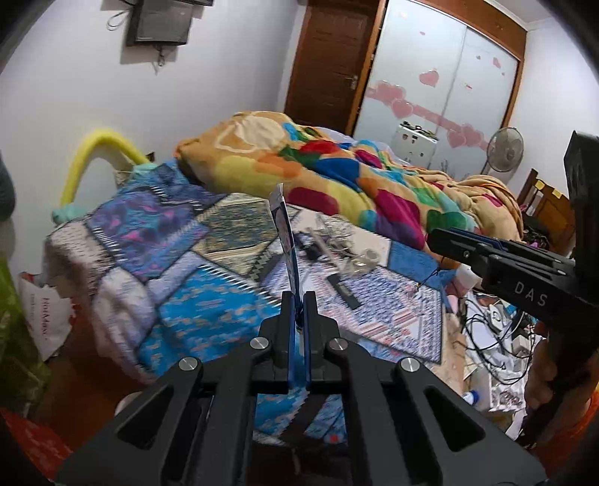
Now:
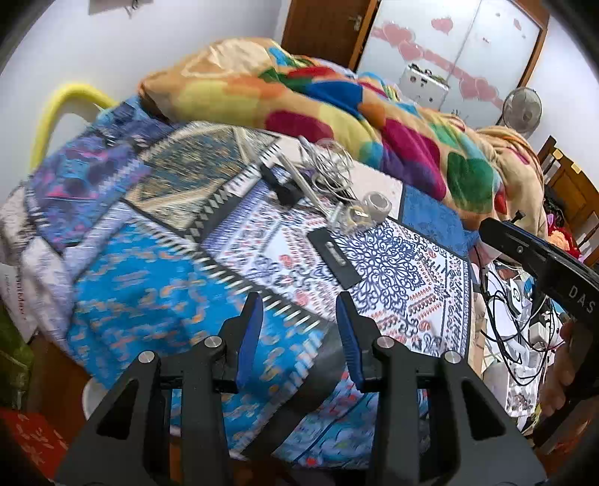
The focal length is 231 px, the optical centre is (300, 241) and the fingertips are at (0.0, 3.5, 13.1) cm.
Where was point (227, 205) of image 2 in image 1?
[272, 260]
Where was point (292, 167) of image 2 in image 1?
[314, 234]
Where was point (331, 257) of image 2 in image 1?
[342, 291]
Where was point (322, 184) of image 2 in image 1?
[334, 246]
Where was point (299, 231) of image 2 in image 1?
[321, 276]
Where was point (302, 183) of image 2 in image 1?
[320, 245]
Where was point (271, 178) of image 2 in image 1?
[299, 242]
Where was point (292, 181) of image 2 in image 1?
[314, 244]
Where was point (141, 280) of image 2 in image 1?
[219, 305]
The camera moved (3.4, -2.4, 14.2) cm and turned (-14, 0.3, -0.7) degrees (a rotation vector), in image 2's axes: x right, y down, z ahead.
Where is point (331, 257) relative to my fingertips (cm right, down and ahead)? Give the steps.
Match in image 1: (342, 291)
Lens distortion: too large to triangulate
Depth by eye ≈ 24.1 cm
Right of the camera = (x − centre x) × depth / focal length = (331 − 300) × 24.1 / 231 = 3.2 cm
Down from the camera = (y − centre y) × depth / focal length = (257 − 241) × 24.1 / 231 = 1.7 cm
Offset = (right, down, depth) − fingertips = (3.2, 1.7, 24.1) − (0.0, 3.5, 13.1) = (3.2, -1.8, 11.0) cm
Is that point where the fingertips would close? no
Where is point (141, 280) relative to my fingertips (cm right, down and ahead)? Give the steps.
Match in image 1: (219, 305)
Lens distortion: too large to triangulate
Depth by eye ≈ 18.2 cm
Right of the camera ≈ -15.4 cm
Down from the camera ≈ 3.8 cm
Offset = (right, down, depth) − fingertips = (-15.4, 3.8, 18.2) − (0.0, 3.5, 13.1) = (-15.4, 0.3, 5.1) cm
Is that point where the fingertips would close? no
